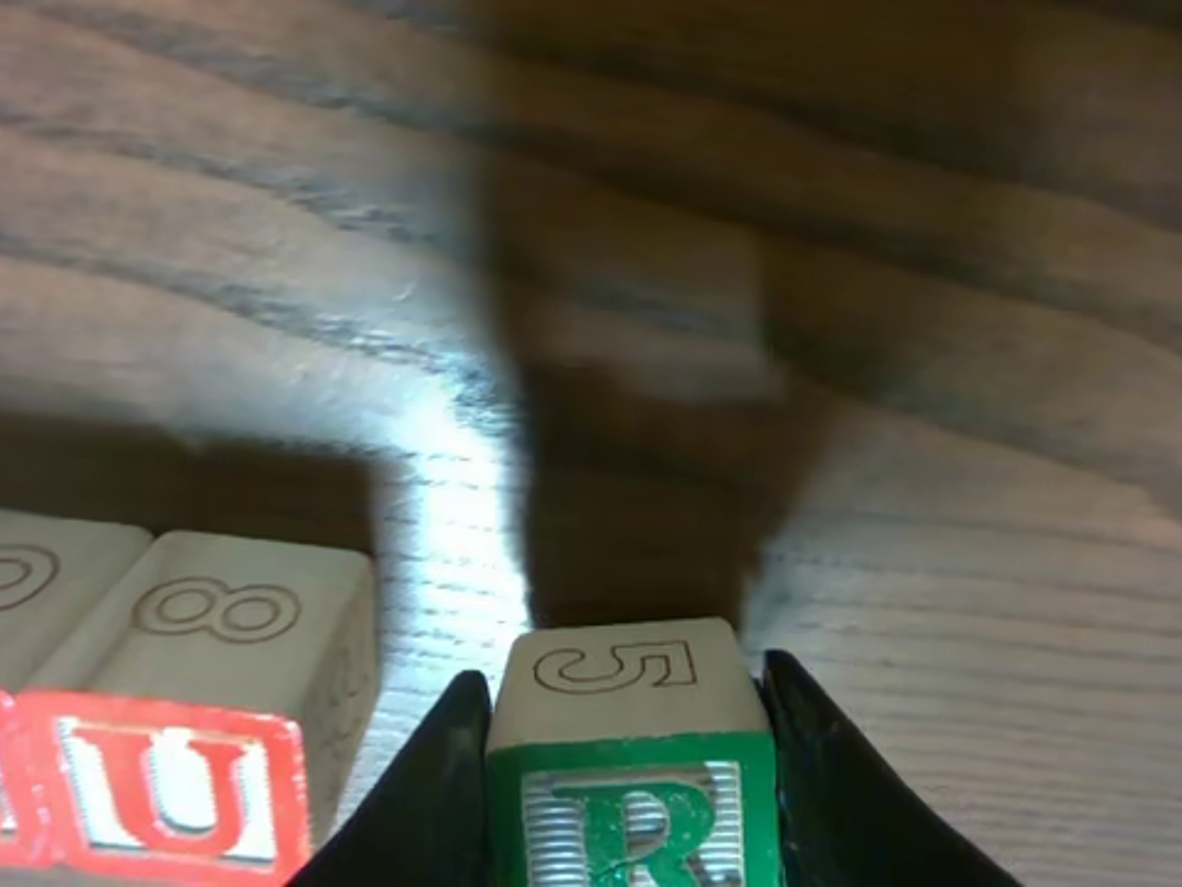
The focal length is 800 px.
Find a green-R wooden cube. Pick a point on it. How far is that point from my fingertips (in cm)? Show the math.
Where the fingertips would meet: at (603, 733), depth ≈ 9.5 cm
Green-R wooden cube: at (631, 765), depth ≈ 8.1 cm
Ahead = object depth − fingertip depth = 8.1 − 9.5 = -1.4 cm
Right of the fingertips ≈ 0.3 cm
Down from the fingertips ≈ -0.2 cm
Total distance = √(ahead² + right² + down²) = √((-1.4)² + 0.3² + (-0.2)²) = 1.4 cm
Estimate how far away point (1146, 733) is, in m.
0.12
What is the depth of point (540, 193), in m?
0.09
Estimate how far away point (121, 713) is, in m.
0.08
